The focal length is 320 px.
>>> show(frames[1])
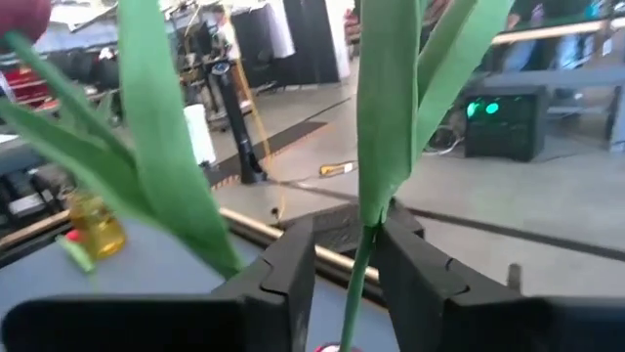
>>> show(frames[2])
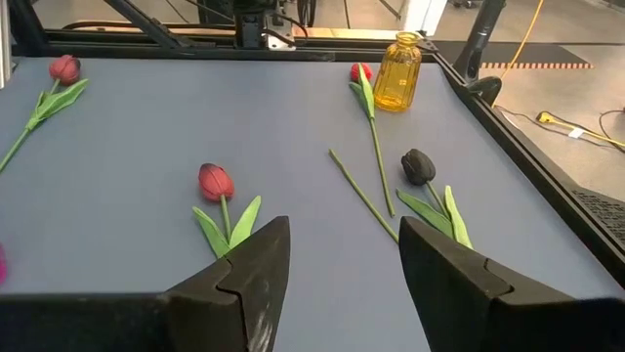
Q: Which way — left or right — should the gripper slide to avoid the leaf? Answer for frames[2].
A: Left
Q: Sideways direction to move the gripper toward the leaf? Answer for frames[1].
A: Left
